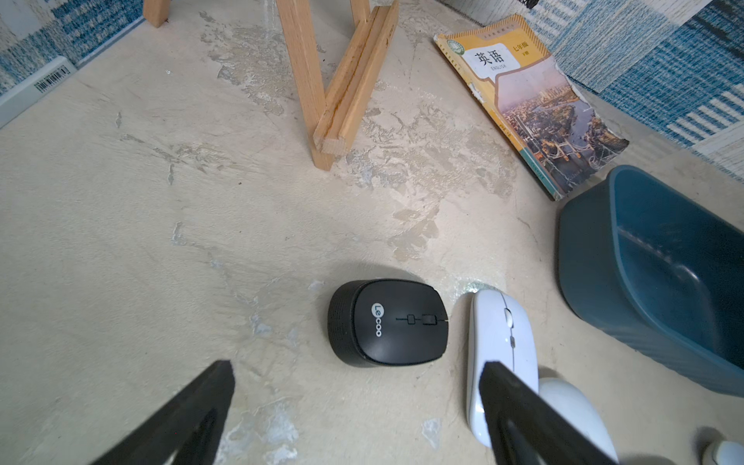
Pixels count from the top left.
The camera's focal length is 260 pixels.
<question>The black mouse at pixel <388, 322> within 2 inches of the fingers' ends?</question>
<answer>No.</answer>
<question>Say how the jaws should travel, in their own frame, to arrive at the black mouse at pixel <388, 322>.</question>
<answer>Right by 0.8 inches, then down by 1.9 inches, then forward by 2.7 inches.</answer>
